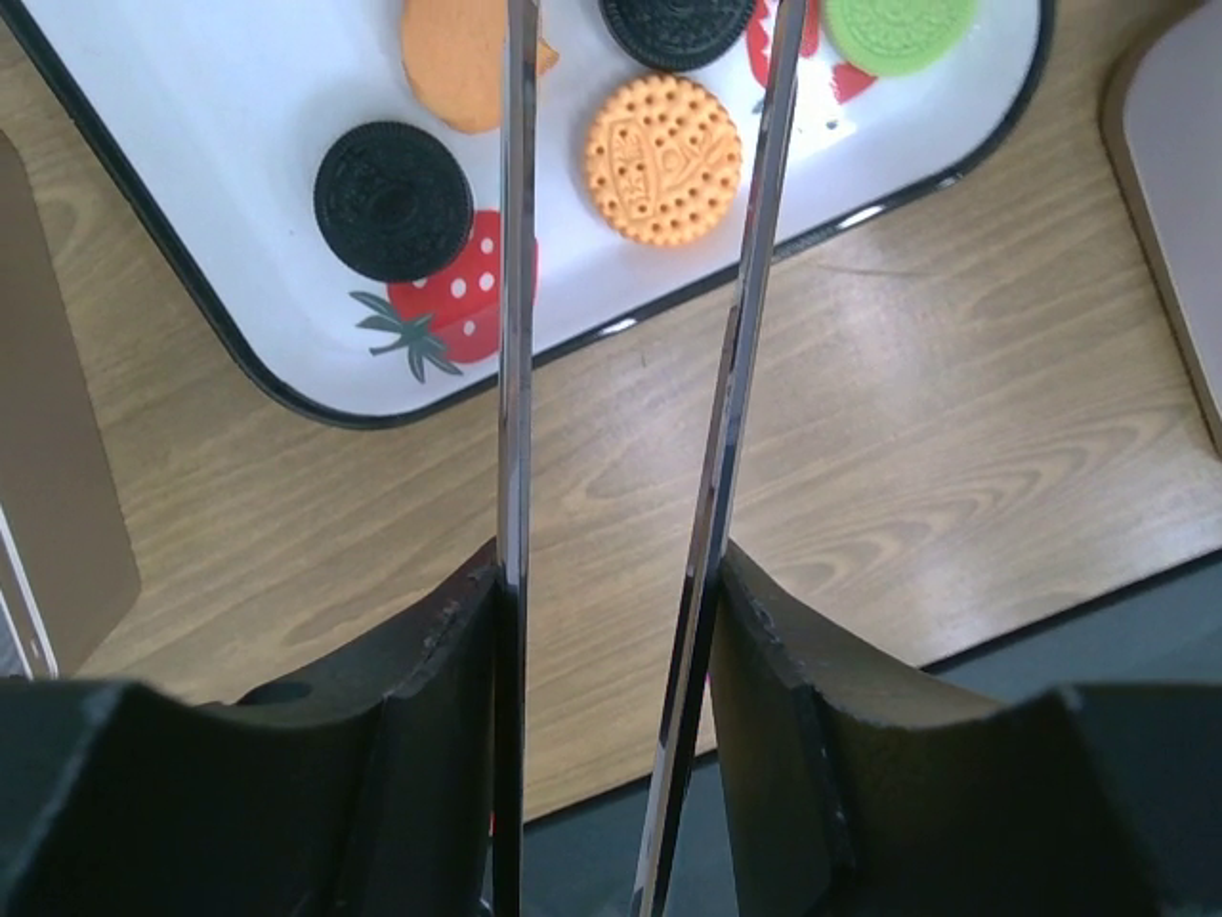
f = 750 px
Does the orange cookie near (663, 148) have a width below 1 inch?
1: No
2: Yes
1

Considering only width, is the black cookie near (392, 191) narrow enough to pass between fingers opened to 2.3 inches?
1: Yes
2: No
1

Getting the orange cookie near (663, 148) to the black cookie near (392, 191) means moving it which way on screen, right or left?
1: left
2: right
1

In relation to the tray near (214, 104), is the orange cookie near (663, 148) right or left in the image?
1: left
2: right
2

